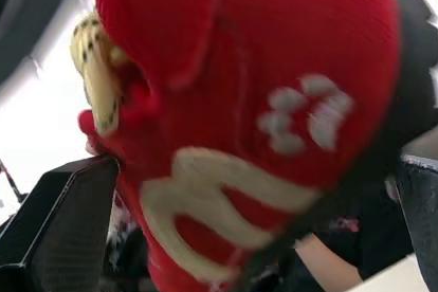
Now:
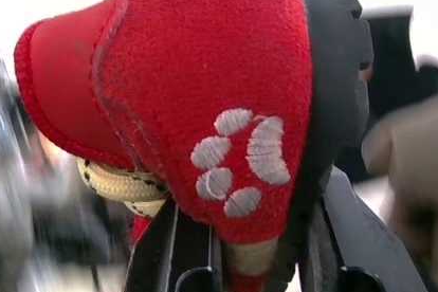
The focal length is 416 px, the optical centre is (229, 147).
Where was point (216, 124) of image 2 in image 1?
moved
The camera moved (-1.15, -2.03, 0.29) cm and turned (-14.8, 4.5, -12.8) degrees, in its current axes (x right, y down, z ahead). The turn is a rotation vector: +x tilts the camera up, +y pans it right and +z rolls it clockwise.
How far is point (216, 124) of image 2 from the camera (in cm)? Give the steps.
Match in image 1: it moved, so can't triangulate
Depth ≈ 6.2 cm
